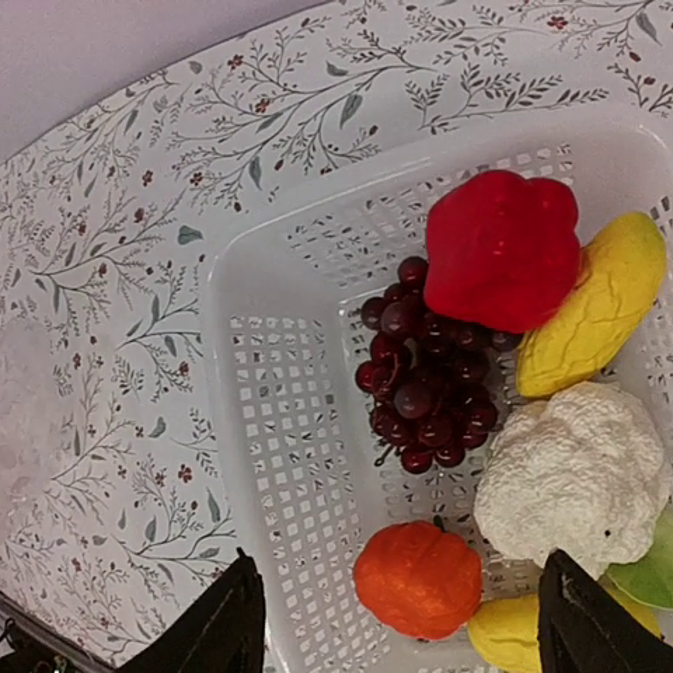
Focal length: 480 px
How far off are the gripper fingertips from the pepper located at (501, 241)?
5.0 inches
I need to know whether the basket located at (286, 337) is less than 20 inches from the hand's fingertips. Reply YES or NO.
YES
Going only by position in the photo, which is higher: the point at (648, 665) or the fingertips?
the fingertips
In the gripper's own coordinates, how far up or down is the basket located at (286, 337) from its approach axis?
down by 1.5 inches
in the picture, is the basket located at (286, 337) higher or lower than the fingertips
higher
